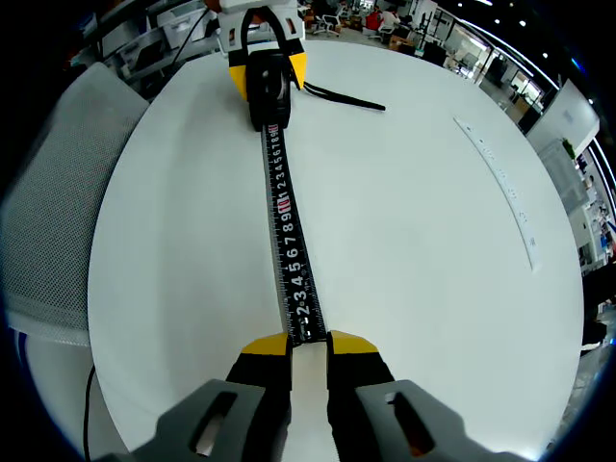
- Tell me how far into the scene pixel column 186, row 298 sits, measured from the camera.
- Roughly 0.131 m.
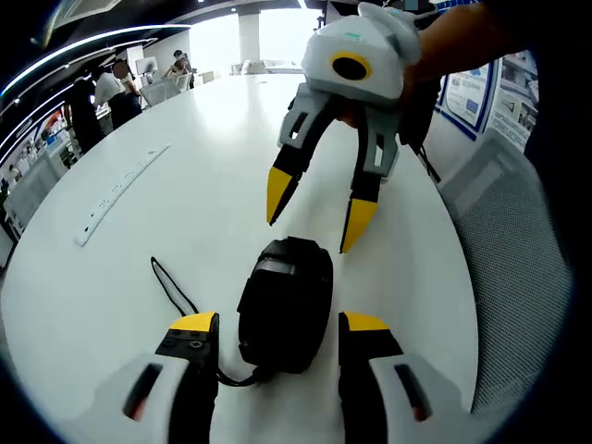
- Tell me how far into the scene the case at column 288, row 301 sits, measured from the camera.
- Roughly 0.086 m.
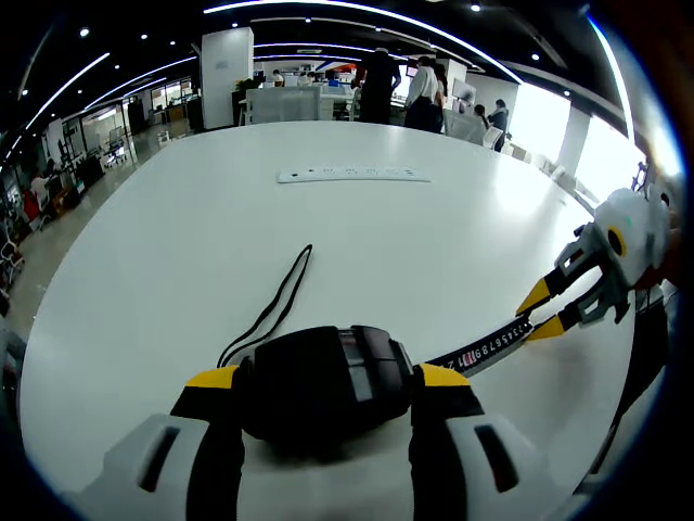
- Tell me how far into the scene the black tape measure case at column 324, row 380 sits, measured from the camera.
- Roughly 0.068 m.
